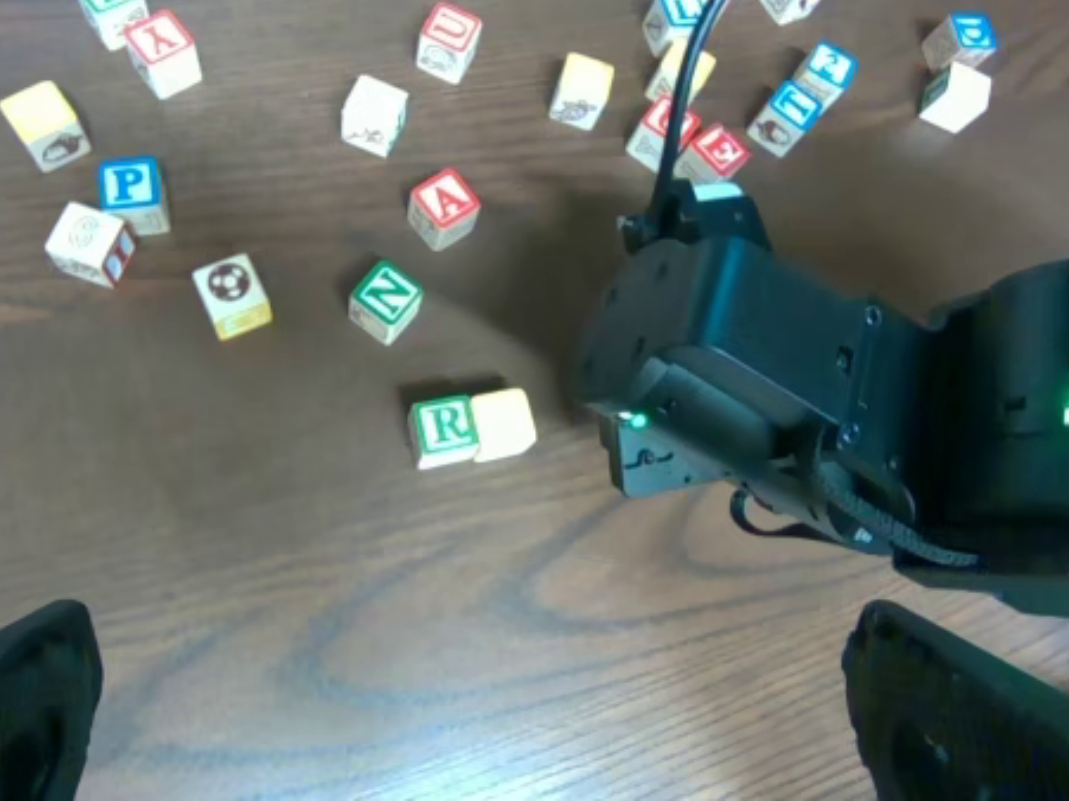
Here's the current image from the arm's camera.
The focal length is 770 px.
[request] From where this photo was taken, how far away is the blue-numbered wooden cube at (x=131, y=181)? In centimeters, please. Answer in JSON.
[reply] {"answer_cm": 40.4}
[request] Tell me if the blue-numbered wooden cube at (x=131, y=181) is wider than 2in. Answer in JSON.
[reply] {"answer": false}
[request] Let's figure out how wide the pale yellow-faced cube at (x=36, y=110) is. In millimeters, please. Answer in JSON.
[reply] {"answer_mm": 31}
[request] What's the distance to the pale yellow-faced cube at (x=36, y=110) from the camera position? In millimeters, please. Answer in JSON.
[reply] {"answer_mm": 407}
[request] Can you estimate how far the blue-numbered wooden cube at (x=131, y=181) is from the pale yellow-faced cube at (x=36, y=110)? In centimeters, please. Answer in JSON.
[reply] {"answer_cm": 6.6}
